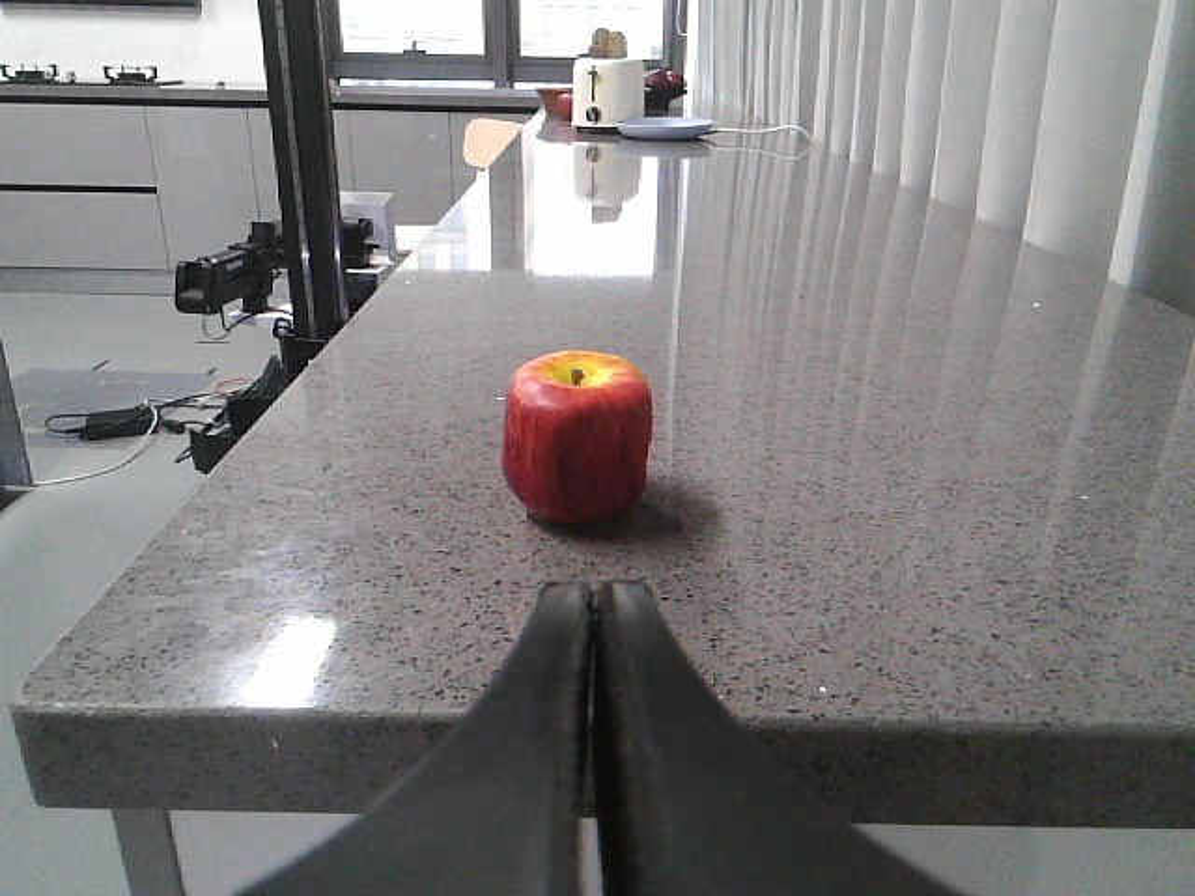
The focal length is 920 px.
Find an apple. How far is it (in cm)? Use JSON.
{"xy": [576, 435], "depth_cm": 36.4}
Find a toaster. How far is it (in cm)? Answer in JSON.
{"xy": [611, 88], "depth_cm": 222.9}
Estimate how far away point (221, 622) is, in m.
0.33
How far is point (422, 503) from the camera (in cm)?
41.4
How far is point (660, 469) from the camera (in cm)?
45.1
